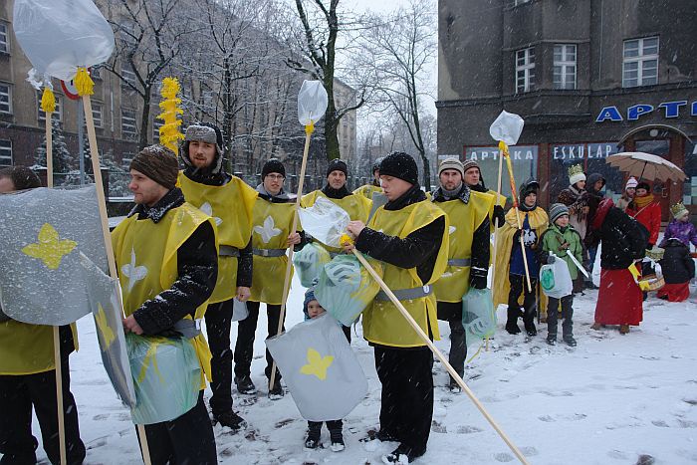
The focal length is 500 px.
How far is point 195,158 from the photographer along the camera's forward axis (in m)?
3.50

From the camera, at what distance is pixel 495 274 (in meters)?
6.66

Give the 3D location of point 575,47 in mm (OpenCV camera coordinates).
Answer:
(7939, -6491, 17547)

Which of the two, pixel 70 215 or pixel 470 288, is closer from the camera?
pixel 70 215

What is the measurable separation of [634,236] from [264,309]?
489 centimetres

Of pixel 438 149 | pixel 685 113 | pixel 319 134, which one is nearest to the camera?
pixel 685 113

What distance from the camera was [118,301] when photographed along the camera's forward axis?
2.09m

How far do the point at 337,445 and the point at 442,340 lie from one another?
2.79m

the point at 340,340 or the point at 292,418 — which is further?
the point at 292,418

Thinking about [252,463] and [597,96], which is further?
[597,96]

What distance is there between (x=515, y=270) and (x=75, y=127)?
92.0 feet

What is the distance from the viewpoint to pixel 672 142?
53.6ft

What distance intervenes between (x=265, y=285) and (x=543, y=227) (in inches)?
152

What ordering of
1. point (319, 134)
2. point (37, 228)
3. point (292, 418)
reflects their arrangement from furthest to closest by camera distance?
1. point (319, 134)
2. point (292, 418)
3. point (37, 228)

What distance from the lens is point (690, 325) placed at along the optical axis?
252 inches

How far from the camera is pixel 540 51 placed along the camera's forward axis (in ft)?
57.1

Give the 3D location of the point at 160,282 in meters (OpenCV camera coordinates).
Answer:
(-0.86, 0.23, 2.30)

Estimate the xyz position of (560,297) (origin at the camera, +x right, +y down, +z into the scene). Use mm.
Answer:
(2361, 722, 5586)

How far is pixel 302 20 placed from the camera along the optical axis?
18734 millimetres

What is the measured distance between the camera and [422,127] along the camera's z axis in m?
53.4

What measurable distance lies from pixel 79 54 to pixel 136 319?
1.13 meters

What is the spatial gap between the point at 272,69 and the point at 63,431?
19101mm

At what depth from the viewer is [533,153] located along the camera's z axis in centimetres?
1834
